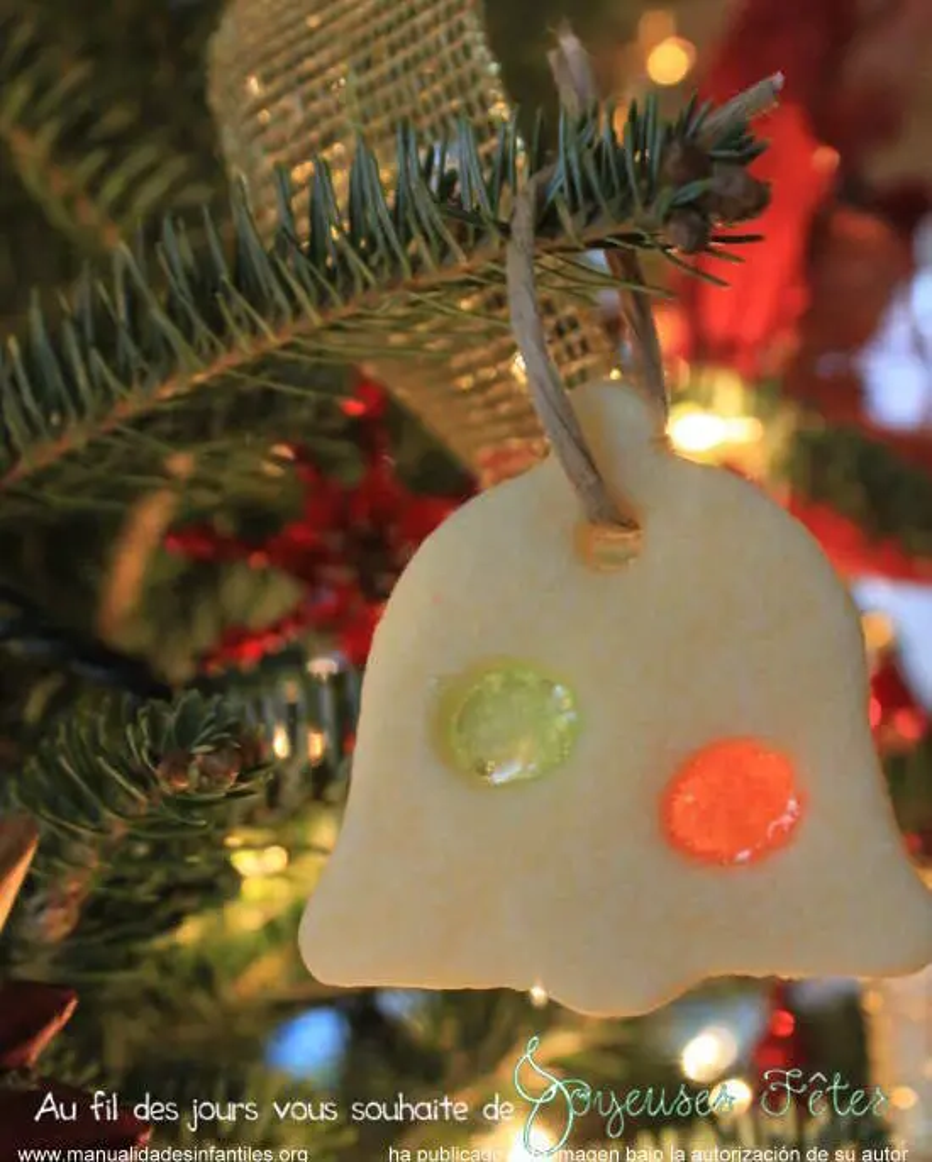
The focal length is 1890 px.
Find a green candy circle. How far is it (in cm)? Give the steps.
Location: (505, 722)
Edges: (436, 724), (578, 722)
Size in pixels = sqrt((578 - 436)**2 + (724 - 722)**2) = 142 px
True size ~ 1.7 cm
Distance from the camera = focal length * true size / size in pixels = 1890 * 1.7 / 142 = 22.6 cm
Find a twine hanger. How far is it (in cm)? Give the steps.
Location: (619, 265)
Edges: (578, 41), (588, 524)
Size in pixels = sqrt((588 - 578)**2 + (524 - 41)**2) = 483 px
True size ~ 5.7 cm
Distance from the camera = focal length * true size / size in pixels = 1890 * 5.7 / 483 = 22.3 cm
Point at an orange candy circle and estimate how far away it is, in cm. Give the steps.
Location: (732, 803)
Edges: (663, 827), (795, 780)
Size in pixels = sqrt((795 - 663)**2 + (827 - 780)**2) = 140 px
True size ~ 1.6 cm
Distance from the camera = focal length * true size / size in pixels = 1890 * 1.6 / 140 = 21.6 cm
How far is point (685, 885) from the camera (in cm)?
22.1
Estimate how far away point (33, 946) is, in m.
0.27
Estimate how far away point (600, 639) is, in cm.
22.4
